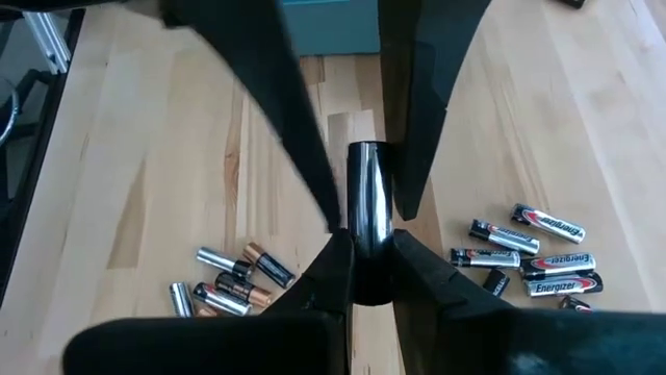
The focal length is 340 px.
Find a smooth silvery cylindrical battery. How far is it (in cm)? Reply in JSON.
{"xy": [368, 172], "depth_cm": 9.9}
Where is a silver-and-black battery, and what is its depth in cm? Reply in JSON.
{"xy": [181, 300], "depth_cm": 27.5}
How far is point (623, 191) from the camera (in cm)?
26.2
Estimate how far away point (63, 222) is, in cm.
33.1
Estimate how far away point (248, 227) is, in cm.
30.0
